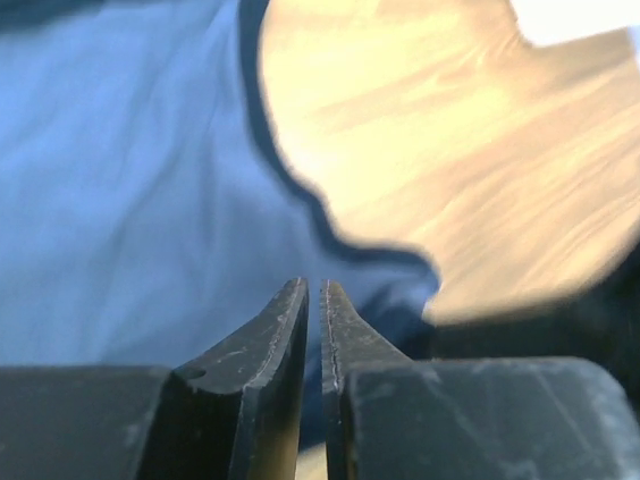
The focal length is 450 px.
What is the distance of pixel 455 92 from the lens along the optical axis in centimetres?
32.0

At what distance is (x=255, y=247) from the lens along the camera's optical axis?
0.789 ft

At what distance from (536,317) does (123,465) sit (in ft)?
0.484

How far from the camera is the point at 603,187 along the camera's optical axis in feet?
1.282

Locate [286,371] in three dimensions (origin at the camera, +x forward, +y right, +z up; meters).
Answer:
(0.098, -0.007, -0.029)

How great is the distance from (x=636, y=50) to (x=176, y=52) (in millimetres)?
463

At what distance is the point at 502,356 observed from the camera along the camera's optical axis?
0.546 ft

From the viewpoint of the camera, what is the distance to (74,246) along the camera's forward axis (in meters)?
0.202

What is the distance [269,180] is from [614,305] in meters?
0.175

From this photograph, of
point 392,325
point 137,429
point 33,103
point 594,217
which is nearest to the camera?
point 137,429

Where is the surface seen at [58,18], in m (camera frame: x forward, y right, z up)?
(0.209, -0.123, 0.104)

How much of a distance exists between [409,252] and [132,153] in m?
0.171

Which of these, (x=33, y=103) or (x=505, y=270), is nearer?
(x=33, y=103)

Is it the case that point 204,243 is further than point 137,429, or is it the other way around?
point 204,243

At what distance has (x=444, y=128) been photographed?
1.021 ft

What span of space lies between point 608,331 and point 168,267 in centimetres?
18.4

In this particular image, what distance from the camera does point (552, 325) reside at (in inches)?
5.70

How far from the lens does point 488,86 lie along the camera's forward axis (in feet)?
1.105

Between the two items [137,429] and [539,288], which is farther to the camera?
[539,288]

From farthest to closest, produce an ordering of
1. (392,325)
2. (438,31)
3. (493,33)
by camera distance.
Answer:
1. (493,33)
2. (438,31)
3. (392,325)

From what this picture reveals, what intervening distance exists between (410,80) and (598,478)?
1.001 feet

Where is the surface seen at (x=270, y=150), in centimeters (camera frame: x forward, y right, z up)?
(25.0, -2.8, 5.0)

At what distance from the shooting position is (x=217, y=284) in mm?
229
